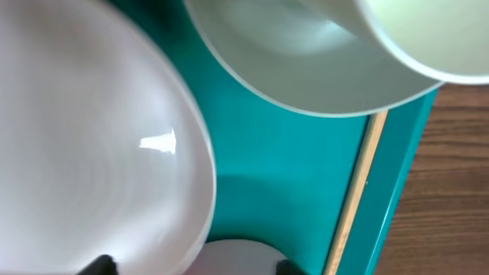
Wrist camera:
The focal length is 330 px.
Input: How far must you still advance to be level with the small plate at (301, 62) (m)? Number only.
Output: 0.070
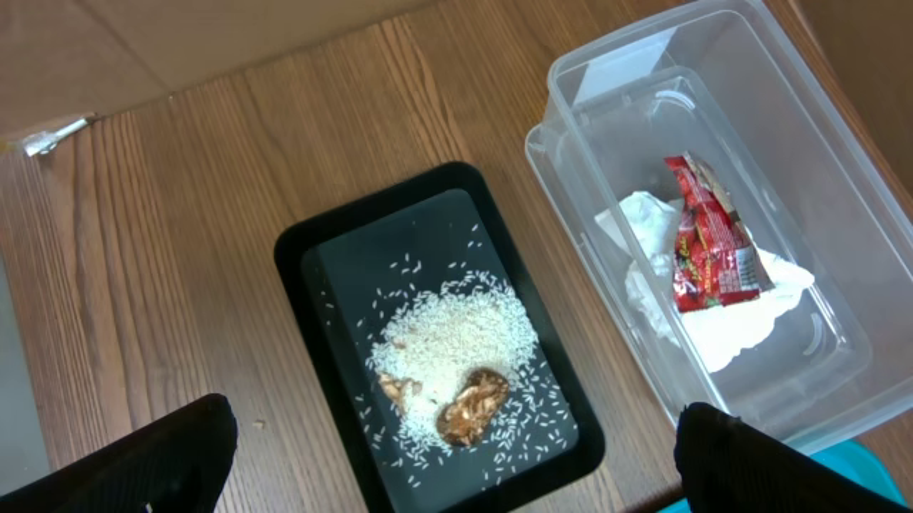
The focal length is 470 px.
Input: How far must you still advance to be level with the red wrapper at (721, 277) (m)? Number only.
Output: 0.246
